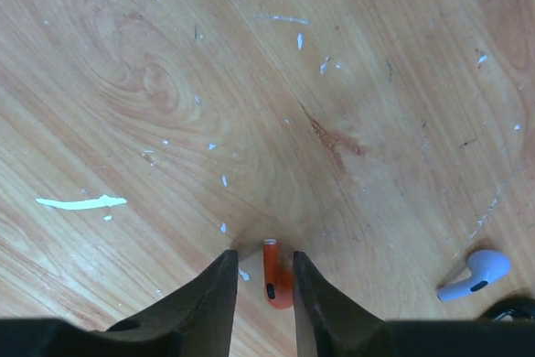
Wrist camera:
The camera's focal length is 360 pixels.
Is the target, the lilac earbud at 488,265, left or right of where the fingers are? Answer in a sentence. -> Relative to the gripper, the lilac earbud at 488,265 is on the right.
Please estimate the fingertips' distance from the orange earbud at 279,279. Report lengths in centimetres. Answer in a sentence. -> The orange earbud at 279,279 is located 1.2 cm from the end effector's fingertips.
